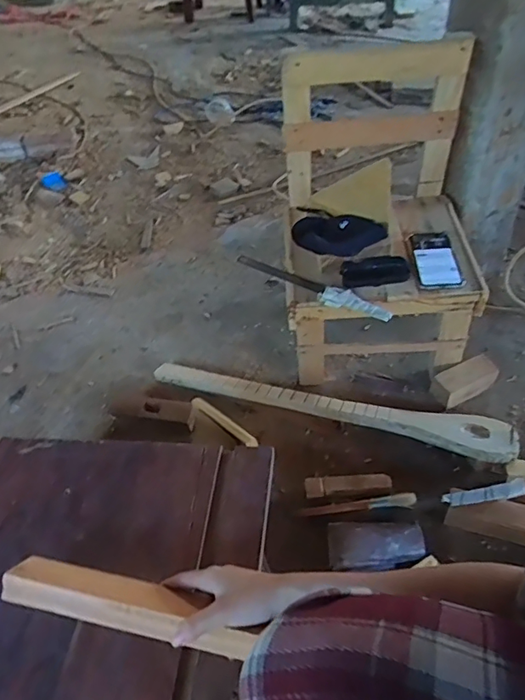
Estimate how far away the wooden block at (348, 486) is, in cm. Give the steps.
Endpoints: (304, 488), (391, 482)
Actual size ≈ 14.0 cm
Size in the image = √((391 − 304)² + (488 − 482)²) = 87 px
Focal length ≈ 530 px
Depth = focal length × actual size ÷ size in the image = 530 × 14.0 ÷ 87 = 85.3 cm
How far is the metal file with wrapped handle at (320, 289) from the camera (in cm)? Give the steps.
Endpoints: (239, 263), (392, 314)
Actual size ≈ 27.1 cm
Size in the image = √((392 − 239)² + (314 − 263)²) = 161 px
Depth = focal length × actual size ÷ size in the image = 530 × 27.1 ÷ 161 = 89.2 cm
